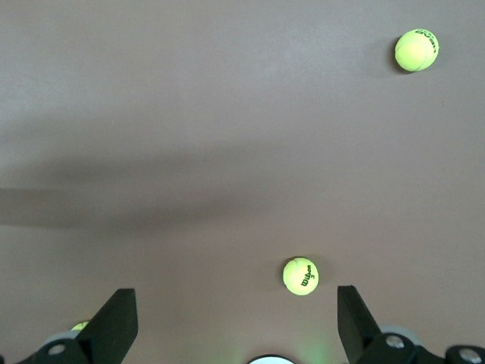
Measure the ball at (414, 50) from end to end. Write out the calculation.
Actual size ≈ 6.5 cm
Opposite edges: (395, 50), (438, 50)
Apparent size = 438 − 395 = 43 px
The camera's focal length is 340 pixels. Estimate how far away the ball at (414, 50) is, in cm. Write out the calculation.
Distance = focal length × actual size / apparent size = 340 × 6.5 / 43 = 51.4 cm
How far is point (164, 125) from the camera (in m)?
0.633
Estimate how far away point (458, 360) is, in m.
0.094
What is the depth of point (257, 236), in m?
0.678
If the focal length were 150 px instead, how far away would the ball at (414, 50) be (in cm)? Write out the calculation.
Distance = focal length × actual size / apparent size = 150 × 6.5 / 43 = 22.7 cm
